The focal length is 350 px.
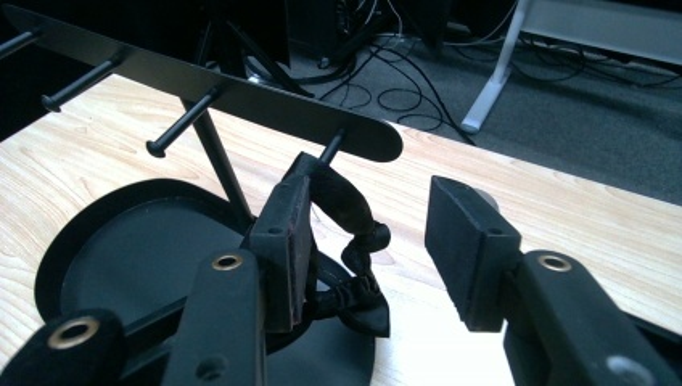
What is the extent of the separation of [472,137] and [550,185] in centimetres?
107.6

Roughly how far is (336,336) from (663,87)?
6.434 feet

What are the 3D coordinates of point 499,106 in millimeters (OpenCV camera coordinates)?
(671, -362, 1470)

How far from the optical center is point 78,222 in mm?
317

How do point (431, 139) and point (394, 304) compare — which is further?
point (431, 139)

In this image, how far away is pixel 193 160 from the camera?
40.0cm

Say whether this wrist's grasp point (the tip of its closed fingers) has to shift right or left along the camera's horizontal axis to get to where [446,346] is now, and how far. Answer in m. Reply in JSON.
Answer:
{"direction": "right", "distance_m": 0.070}

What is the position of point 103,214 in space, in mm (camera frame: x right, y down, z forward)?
(-229, 21, 337)

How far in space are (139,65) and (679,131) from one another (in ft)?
6.00

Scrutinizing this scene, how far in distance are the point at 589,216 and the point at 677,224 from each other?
0.07 meters

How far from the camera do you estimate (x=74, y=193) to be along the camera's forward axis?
1.232 ft

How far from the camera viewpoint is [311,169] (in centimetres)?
10.8

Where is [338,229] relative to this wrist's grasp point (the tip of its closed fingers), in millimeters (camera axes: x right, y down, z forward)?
(-11, 28, 220)

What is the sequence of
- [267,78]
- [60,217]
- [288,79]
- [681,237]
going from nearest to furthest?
[681,237], [60,217], [288,79], [267,78]

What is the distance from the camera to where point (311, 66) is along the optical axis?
5.582ft

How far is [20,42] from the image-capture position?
0.643 feet

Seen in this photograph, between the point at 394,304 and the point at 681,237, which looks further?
the point at 681,237

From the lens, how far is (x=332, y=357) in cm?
25.5

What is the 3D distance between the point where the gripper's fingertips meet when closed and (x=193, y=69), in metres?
0.11

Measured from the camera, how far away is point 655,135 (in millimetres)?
1324

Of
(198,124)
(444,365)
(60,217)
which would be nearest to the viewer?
(198,124)

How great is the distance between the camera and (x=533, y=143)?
1.33 meters

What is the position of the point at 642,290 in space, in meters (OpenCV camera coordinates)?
(0.242, 0.078, 0.278)

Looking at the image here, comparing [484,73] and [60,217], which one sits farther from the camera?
[484,73]

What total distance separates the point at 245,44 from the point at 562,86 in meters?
1.39

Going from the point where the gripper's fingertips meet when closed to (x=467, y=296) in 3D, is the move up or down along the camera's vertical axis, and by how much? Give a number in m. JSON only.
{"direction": "down", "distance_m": 0.017}

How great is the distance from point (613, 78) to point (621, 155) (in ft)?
1.73
